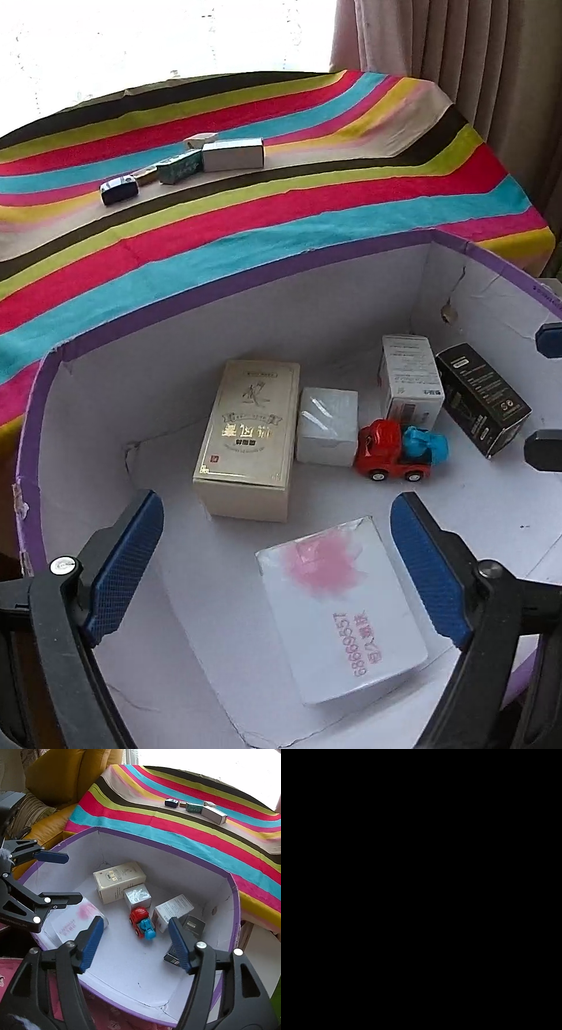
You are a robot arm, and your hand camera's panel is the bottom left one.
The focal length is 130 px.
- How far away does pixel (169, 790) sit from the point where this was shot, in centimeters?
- 48.4 centimeters
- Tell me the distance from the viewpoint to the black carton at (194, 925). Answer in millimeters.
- 215 millimeters
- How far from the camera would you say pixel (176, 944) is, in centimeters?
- 9.2 centimeters
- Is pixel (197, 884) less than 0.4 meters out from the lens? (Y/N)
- Y
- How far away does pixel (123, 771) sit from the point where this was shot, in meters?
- 0.405 meters
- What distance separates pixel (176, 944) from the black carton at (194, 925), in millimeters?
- 142 millimeters
